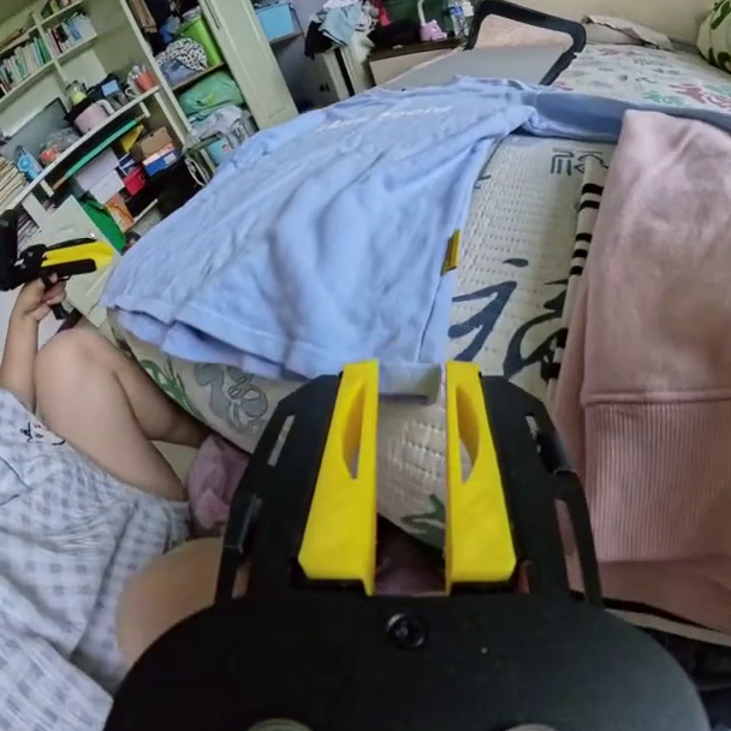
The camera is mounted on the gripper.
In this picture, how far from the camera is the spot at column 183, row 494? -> Looks like 60.0 cm.
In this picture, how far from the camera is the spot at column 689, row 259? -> Looks like 11.3 cm.
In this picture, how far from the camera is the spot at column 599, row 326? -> Looks like 14.9 cm.
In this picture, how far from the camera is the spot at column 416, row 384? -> Looks like 20.5 cm.
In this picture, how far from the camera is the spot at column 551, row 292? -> Looks like 21.5 cm.
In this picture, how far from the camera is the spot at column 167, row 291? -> Looks like 38.7 cm.
